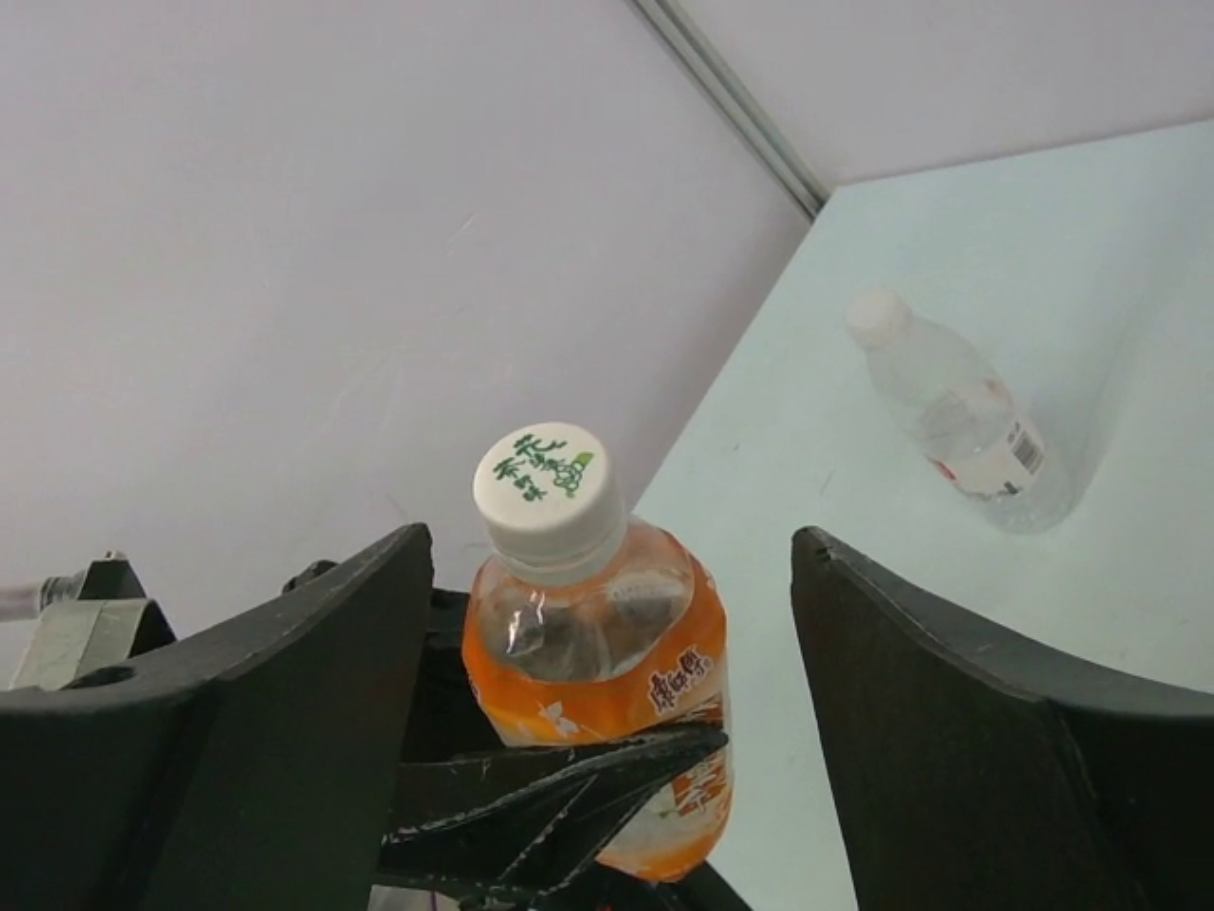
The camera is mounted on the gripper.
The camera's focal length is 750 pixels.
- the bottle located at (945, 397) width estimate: 62 mm
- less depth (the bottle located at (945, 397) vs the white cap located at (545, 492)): the white cap
